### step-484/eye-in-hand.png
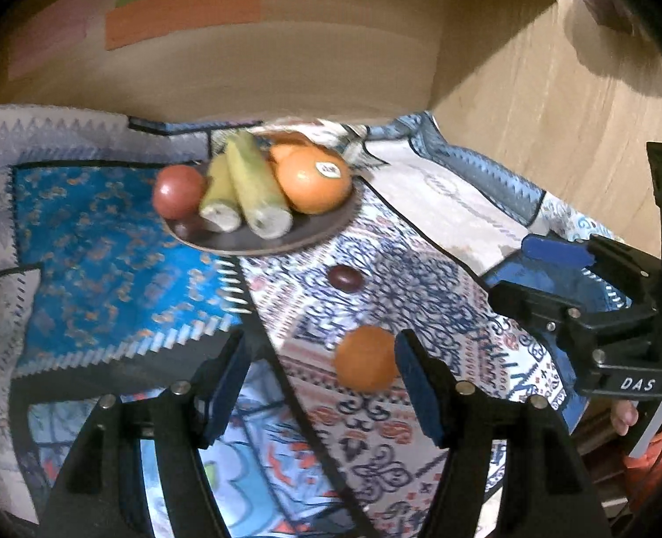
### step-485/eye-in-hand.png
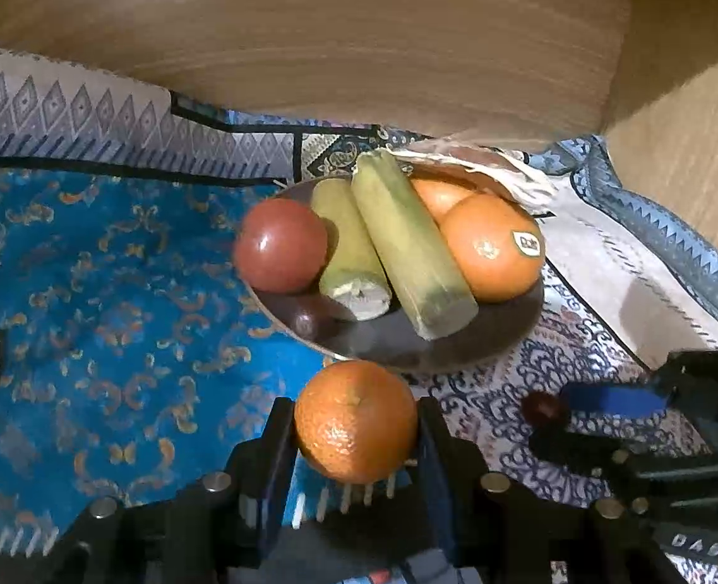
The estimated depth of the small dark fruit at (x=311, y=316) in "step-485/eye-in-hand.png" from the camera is 19.4 centimetres.
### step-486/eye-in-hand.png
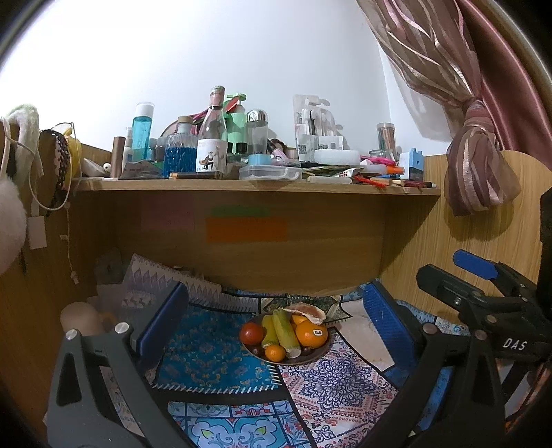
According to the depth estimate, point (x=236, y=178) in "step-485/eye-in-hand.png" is 28.7 centimetres from the camera.
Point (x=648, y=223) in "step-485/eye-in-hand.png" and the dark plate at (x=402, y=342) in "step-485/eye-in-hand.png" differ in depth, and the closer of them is the dark plate at (x=402, y=342) in "step-485/eye-in-hand.png".
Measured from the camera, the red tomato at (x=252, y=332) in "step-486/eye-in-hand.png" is 37.4 centimetres away.
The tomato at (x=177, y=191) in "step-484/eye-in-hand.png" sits 18.9 centimetres from the camera.
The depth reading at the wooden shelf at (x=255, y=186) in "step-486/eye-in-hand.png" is 29.9 centimetres.
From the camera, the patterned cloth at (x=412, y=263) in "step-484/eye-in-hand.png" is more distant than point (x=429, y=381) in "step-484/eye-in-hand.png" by 14.2 centimetres.
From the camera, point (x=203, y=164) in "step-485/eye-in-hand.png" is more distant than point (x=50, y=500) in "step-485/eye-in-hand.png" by 14.6 centimetres.
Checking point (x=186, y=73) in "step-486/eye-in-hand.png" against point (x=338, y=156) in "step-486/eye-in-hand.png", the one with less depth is point (x=338, y=156) in "step-486/eye-in-hand.png".
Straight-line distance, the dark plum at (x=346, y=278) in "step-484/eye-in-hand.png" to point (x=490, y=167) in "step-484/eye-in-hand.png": 33.3 centimetres.
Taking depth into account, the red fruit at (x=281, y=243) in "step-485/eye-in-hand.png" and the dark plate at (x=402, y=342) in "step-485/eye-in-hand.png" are 8.0 centimetres apart.
